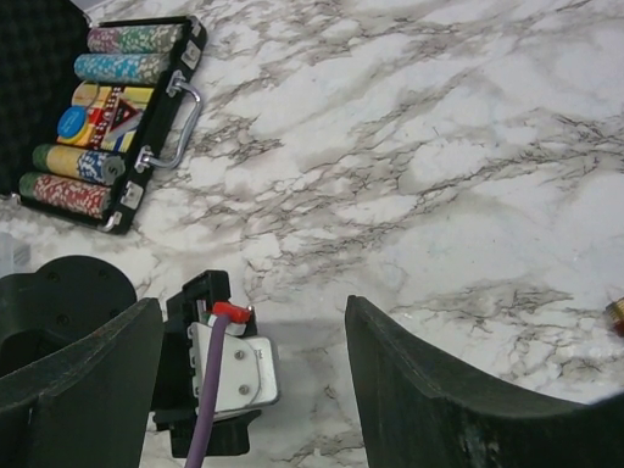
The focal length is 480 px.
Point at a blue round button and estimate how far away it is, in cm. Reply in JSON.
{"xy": [72, 121], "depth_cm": 65.6}
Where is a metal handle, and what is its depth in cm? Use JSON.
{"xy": [178, 82], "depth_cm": 59.2}
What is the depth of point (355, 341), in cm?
13.5
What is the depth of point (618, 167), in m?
0.365
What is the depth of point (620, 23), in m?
0.396
